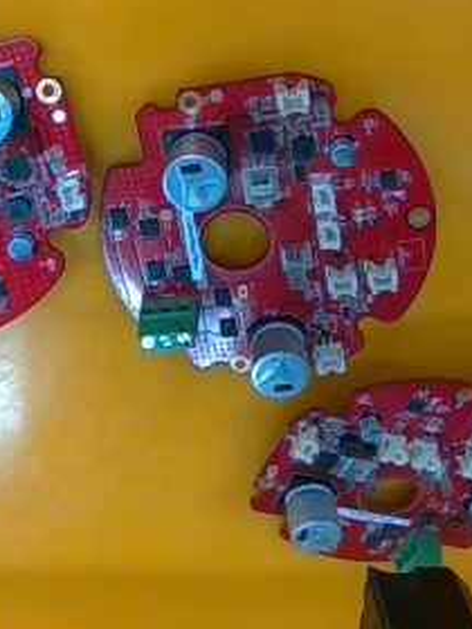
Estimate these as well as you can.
- Is the separation between pixel 306,174 and the camera under 20 inches? Return a boolean.
- True
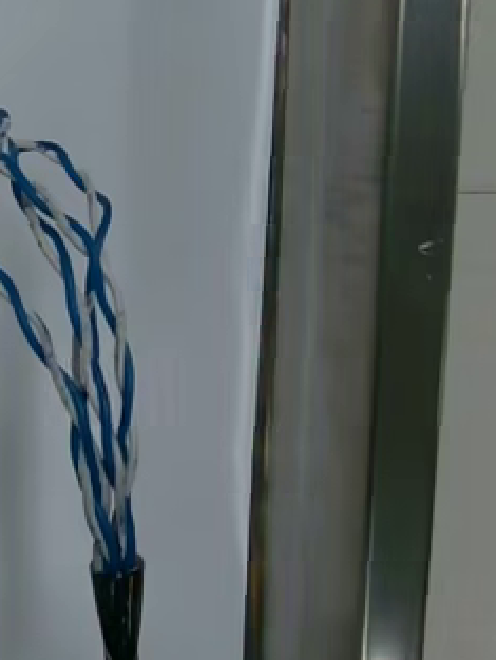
- Is the separation between pixel 115,55 and the camera under 10 inches? Return a boolean.
- True
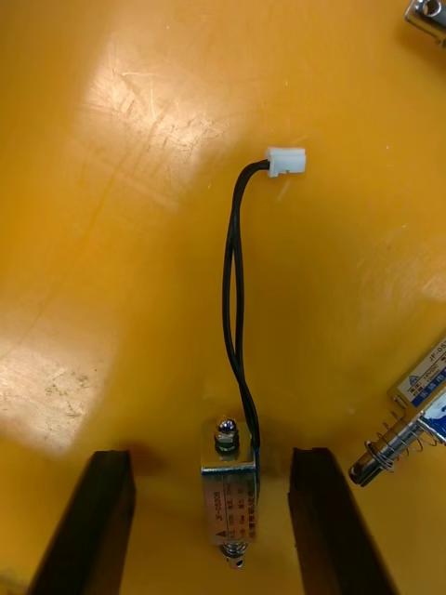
- Is the separation between pixel 257,339 and the camera under 9 inches? Return a boolean.
- True
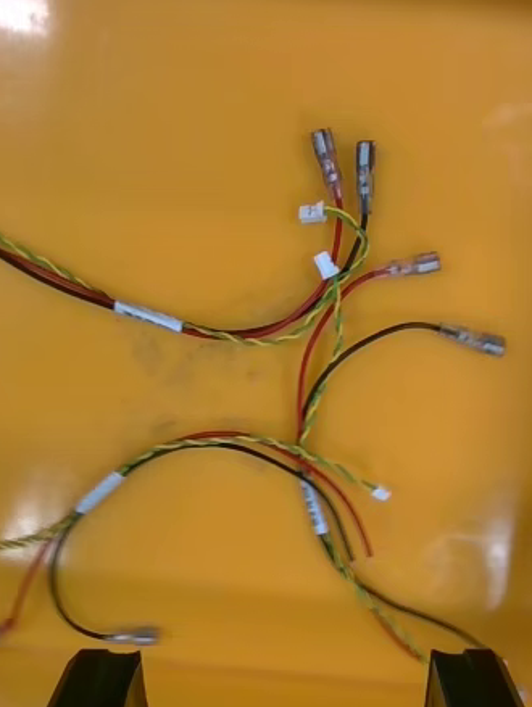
- Is the separation between pixel 210,31 and the camera under 4 inches? Return a boolean.
- False
